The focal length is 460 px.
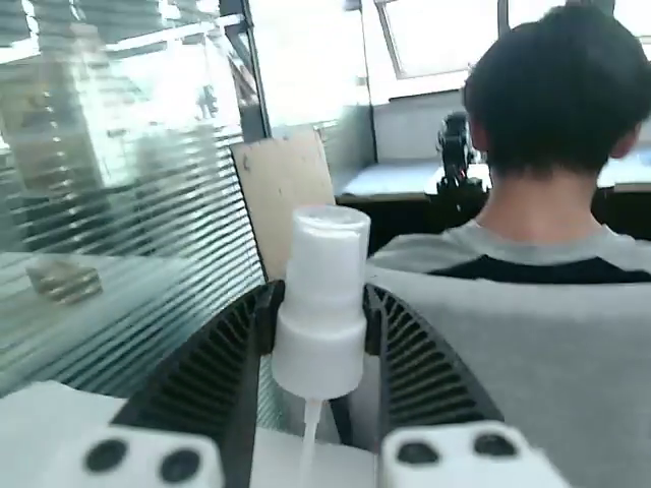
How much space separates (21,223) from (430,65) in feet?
7.185

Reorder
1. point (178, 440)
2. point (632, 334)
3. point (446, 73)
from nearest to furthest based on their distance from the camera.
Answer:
point (178, 440) < point (632, 334) < point (446, 73)

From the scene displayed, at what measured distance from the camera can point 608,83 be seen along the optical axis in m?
0.436

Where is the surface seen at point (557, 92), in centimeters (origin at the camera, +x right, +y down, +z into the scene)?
(21.6, -14.8, 44.6)

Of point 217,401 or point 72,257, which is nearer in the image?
point 217,401

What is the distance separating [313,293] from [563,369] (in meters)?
0.358

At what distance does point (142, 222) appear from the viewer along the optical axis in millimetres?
1011

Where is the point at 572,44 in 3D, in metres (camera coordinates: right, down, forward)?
(0.225, -0.190, 0.437)

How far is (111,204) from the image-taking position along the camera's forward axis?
942 mm

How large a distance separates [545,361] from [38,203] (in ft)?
2.728

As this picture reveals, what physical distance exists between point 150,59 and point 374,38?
173.4cm

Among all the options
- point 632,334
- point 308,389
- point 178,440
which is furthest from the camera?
point 632,334

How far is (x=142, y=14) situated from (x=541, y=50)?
0.916 metres

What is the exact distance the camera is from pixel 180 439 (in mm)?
73

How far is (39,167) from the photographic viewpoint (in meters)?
0.811

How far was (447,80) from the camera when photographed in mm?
2456

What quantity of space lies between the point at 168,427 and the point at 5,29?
945 millimetres

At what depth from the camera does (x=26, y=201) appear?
791 mm

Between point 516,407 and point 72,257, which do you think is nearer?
point 516,407

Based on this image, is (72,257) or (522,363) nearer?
(522,363)

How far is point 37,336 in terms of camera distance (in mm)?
798

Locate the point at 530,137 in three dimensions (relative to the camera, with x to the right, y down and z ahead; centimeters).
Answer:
(19.9, -10.8, 46.8)

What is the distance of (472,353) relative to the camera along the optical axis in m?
0.424
